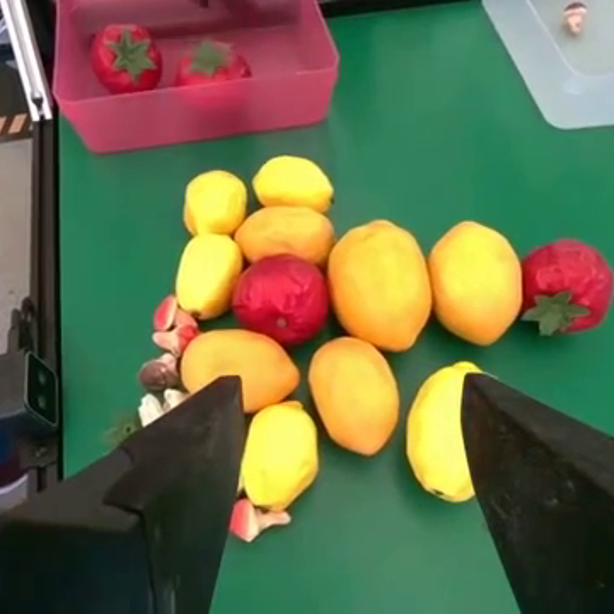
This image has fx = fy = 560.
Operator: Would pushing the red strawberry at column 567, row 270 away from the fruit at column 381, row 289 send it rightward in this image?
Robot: yes
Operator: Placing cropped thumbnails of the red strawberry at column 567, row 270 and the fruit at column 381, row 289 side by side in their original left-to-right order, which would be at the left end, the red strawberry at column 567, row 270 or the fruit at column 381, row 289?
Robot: the fruit
